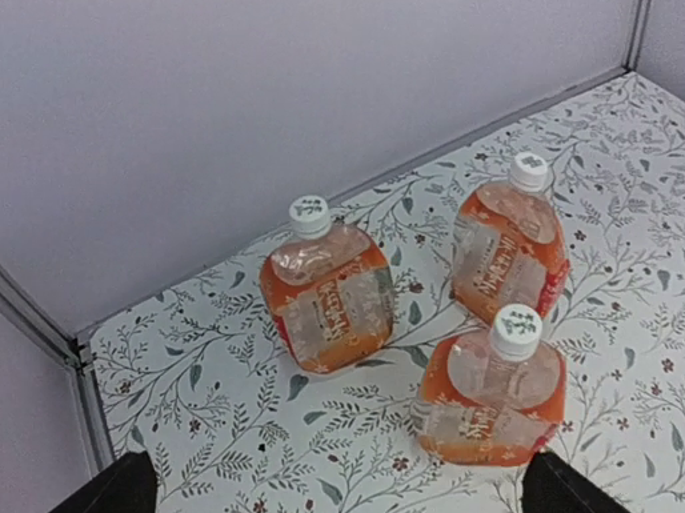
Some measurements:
> Relative to the camera, what is the 3D location of the orange-drink bottle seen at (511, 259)? Give three values in centimeters along the axes x right, y down, z forward.
(15.5, 0.6, 38.4)
